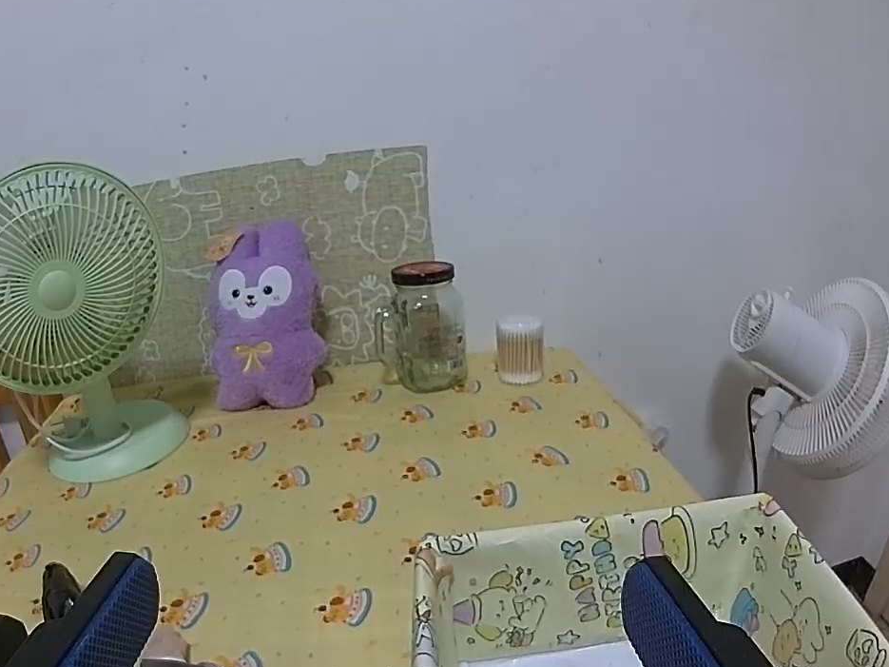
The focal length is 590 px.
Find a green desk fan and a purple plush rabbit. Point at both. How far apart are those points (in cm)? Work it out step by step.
Green desk fan: at (51, 265), depth ≈ 43.6 cm
Purple plush rabbit: at (268, 347), depth ≈ 65.7 cm
Offset in the image plane ≈ 16.3 cm
Depth offset = 65.7 − 43.6 = 22.1 cm
Total distance = √(offset in the image plane² + depth offset²) = √(16.3² + 22.1²) = 27.5 cm
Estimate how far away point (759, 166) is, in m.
0.697
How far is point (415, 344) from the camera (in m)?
0.668
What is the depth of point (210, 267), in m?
0.725
